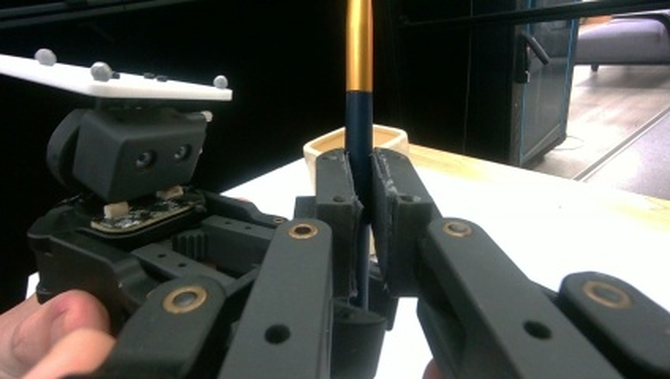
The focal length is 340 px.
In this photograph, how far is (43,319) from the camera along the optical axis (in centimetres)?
11.9

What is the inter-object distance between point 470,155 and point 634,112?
61.71 inches

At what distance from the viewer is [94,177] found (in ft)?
0.448

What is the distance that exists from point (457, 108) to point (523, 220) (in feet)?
3.822

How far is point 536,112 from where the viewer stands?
1641 mm

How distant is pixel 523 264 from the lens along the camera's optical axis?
0.299m

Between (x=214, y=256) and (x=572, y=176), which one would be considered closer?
(x=214, y=256)

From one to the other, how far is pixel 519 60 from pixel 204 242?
4.900ft

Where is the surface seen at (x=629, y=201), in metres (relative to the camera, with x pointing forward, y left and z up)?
(0.374, -0.325, -0.012)

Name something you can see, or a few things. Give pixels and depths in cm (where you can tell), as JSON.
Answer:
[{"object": "pen", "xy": [359, 119], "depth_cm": 10.9}, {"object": "cup", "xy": [326, 146]}]

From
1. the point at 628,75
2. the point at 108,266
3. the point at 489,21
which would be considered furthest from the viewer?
the point at 628,75

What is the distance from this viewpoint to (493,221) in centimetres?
35.9

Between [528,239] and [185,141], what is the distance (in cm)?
31.3

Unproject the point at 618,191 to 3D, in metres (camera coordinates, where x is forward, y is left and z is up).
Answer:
(0.393, -0.329, -0.002)

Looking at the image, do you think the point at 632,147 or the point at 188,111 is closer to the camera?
the point at 188,111

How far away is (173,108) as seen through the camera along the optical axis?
0.158 meters

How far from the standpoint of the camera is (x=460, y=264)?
2.50 inches

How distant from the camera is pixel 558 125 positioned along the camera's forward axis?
186.9cm
